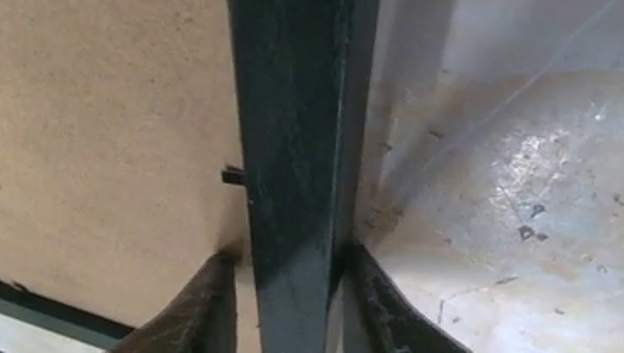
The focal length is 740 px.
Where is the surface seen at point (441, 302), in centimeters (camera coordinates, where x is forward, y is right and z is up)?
(15.6, 2.7, -2.7)

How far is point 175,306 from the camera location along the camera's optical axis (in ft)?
0.358

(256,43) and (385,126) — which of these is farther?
(385,126)

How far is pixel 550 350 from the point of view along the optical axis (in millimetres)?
157

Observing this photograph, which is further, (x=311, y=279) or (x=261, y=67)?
(x=311, y=279)

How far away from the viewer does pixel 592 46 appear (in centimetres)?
9.0

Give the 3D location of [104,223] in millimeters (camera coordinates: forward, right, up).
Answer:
(163, -46, -10)

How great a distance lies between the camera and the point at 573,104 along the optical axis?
99mm

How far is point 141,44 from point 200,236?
0.054 meters

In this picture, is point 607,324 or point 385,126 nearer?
point 385,126

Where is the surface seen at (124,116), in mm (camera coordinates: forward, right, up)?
(126, -32, 10)

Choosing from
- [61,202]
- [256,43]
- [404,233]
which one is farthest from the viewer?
[61,202]

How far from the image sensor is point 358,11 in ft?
0.275

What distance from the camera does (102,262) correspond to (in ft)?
0.593

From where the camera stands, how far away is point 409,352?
3.59 inches

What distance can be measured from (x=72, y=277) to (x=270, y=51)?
129mm

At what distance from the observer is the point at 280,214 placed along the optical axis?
0.118 metres

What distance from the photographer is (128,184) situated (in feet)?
0.475

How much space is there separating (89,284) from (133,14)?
110 millimetres

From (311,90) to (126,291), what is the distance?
0.116 metres

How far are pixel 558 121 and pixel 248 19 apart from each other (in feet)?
0.151

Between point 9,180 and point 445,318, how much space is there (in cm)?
10.1

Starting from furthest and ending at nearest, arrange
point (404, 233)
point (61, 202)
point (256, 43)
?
point (61, 202) → point (404, 233) → point (256, 43)
